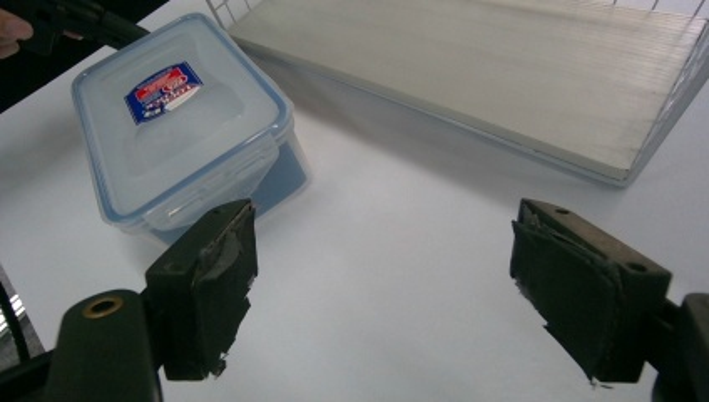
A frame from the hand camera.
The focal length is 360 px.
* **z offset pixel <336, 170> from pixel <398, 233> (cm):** 3.9
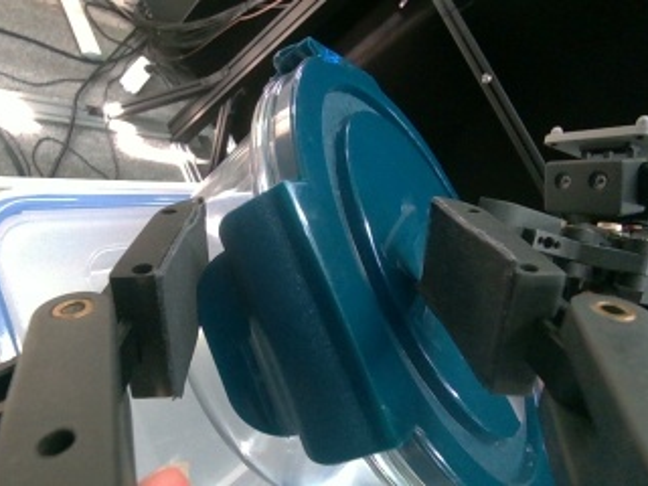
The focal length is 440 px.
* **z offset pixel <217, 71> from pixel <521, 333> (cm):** 136.3
